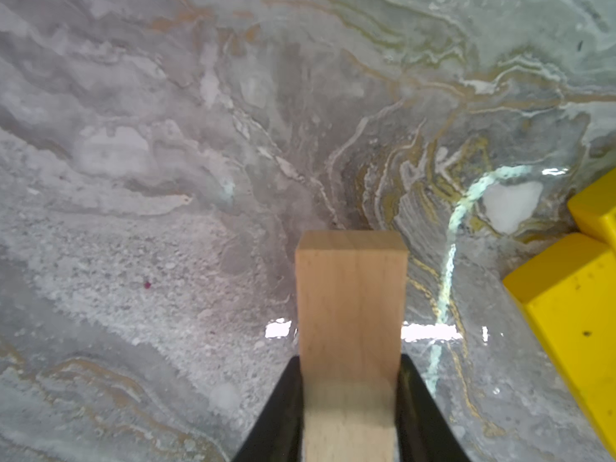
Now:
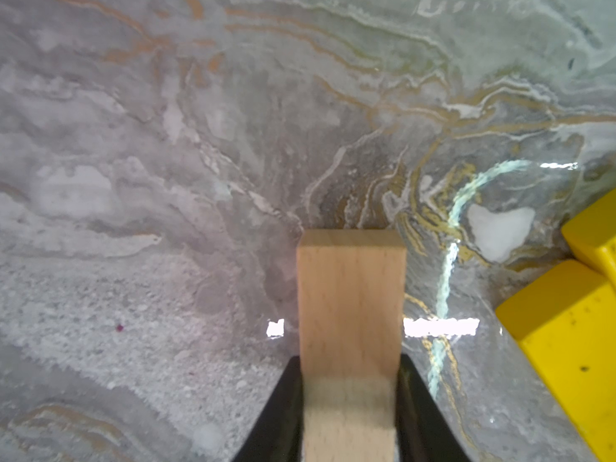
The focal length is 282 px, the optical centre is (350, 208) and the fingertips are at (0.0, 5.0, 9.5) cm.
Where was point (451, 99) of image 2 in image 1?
[467, 75]
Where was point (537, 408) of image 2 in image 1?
[540, 380]
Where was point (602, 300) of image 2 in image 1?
[605, 267]
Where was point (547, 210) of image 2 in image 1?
[555, 185]
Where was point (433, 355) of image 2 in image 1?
[442, 322]
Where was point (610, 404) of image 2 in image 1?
[610, 370]
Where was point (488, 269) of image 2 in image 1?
[497, 240]
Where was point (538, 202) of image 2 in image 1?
[546, 176]
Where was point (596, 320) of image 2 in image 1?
[598, 285]
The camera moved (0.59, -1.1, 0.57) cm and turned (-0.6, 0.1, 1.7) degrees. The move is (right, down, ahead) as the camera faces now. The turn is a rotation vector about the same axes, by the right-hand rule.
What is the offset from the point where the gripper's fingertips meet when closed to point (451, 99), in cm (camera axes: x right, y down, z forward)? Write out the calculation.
Match in image 1: (467, 75)
Lens distortion: small
With the camera's turn undone = (467, 75) rotated by (0.6, -0.1, -1.7) degrees = (463, 68)
Parallax in y = 68 − 99 = -31 px
Pixels from centre = 68 − 208 = -140 px
Depth = (focal length × move down − pixels from centre × move ahead) / parallax = (282 × (-1.1) − (-140) × 0.57) / (-31) = (-310.2 − (-79.8)) / (-31) = -230.4 / (-31) = 7.4 cm
Right of the camera ≈ 2.7 cm
Down from the camera ≈ -2.7 cm
From the fingertips = (right, down, depth) − fingertips = (2.7, -2.7, 7.4) − (0.0, 5.0, 9.5) = (2.7, -7.7, -2.1) cm
If I closed now, would that point be between the fingertips? no
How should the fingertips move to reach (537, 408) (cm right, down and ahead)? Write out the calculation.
Match in image 1: (540, 380)
Lens distortion: small
With the camera's turn undone = (540, 380) rotated by (0.6, -0.1, -1.7) degrees = (543, 370)
Parallax in y = 370 − 408 = -38 px
Pixels from centre = 370 − 208 = 162 px
Depth = (focal length × move down − pixels from centre × move ahead) / parallax = (282 × (-1.1) − 162 × 0.57) / (-38) = (-310.2 − 92.34) / (-38) = -402.54 / (-38) = 10.6 cm
Right of the camera ≈ 7.1 cm
Down from the camera ≈ 7.1 cm
From the fingertips = (right, down, depth) − fingertips = (7.1, 7.1, 10.6) − (0.0, 5.0, 9.5) = (7.1, 2.1, 1.1) cm
If I closed now, would that point be between the fingertips? no
